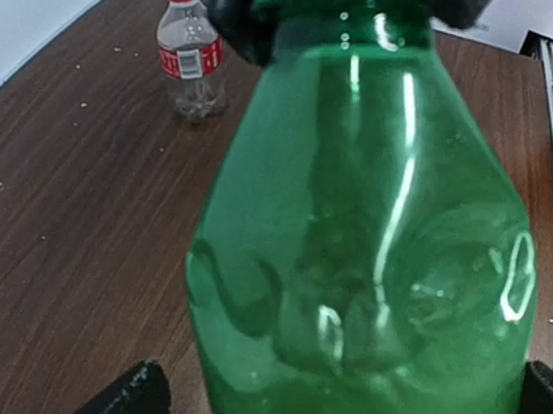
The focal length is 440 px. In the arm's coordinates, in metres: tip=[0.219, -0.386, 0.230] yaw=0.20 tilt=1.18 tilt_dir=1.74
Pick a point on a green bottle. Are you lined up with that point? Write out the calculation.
Green bottle: pixel (362, 270)
Spot straight below the gripper: (342, 391)
Gap right in the picture ≈ -0.001 m
Gap up in the picture ≈ 0.003 m
Picture right, in the arm's axes = (cos(yaw), sin(yaw)) = (cos(0.20), sin(0.20)) = (0.980, 0.199)
Picture up, in the arm's axes = (-sin(yaw), cos(yaw)) = (-0.199, 0.980)
Move = gap right · picture right + gap up · picture up = -0.001 · (0.980, 0.199) + 0.003 · (-0.199, 0.980) = (-0.002, 0.003) m
New position = tip + move = (0.219, -0.386) + (-0.002, 0.003) = (0.217, -0.383) m
Length of the move = √((-0.002)² + 0.003²) = 0.004 m
Lined up (within 0.02 m)? 0.004 < 0.02, so yes
